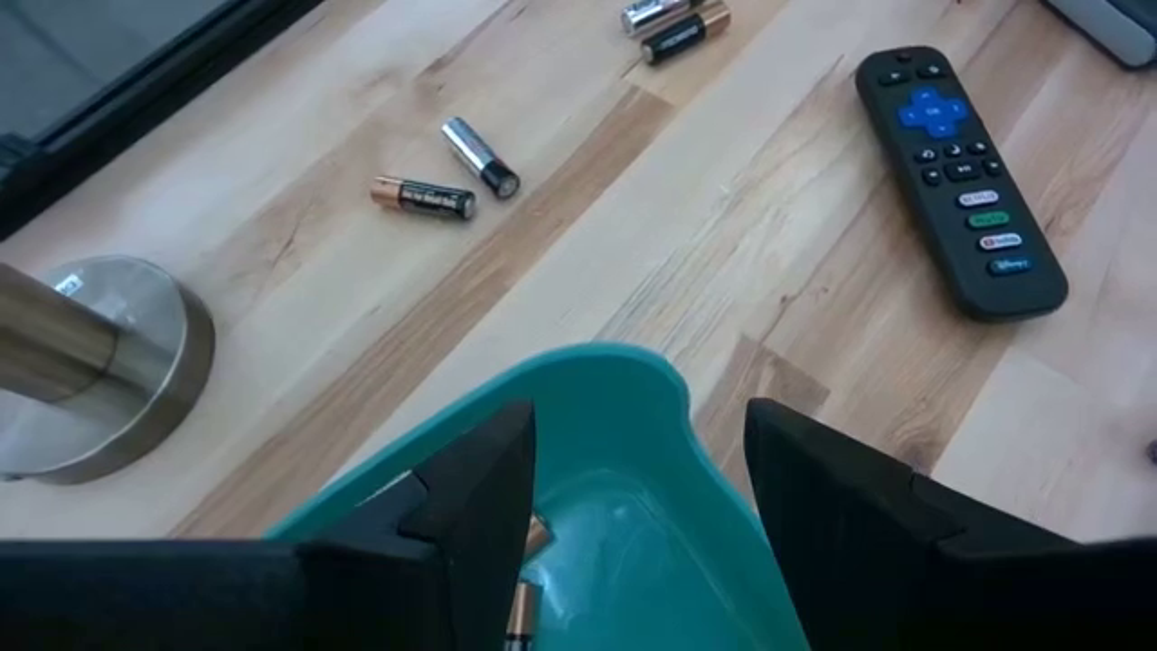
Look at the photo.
From the lens, the remote control at x=959, y=181 is about 24 cm away.
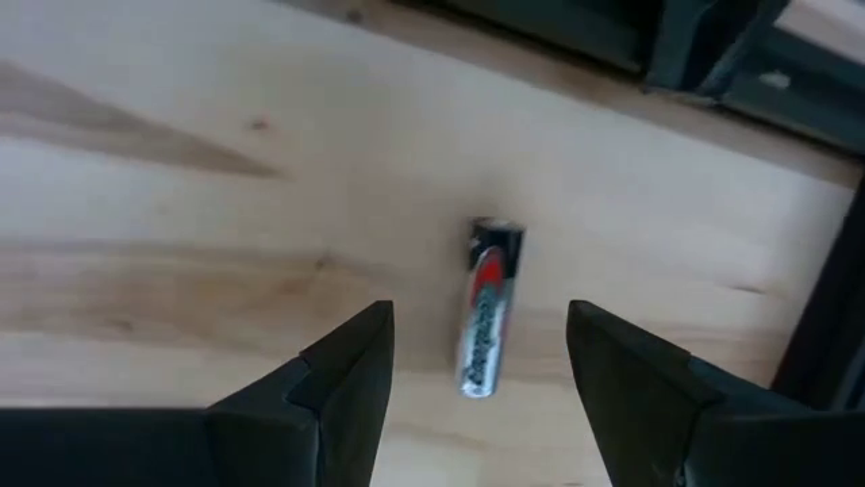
From the lens, the lone battery at x=485, y=307 is about 12 cm away.
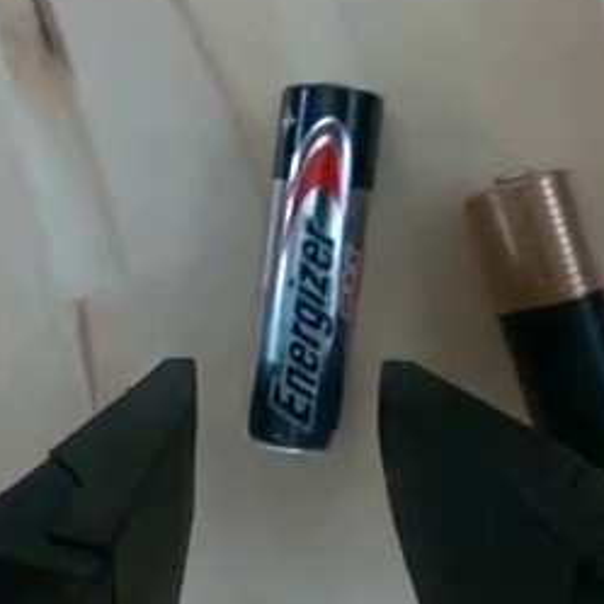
From the lens, the Energizer battery at x=311, y=270 is about 10 cm away.
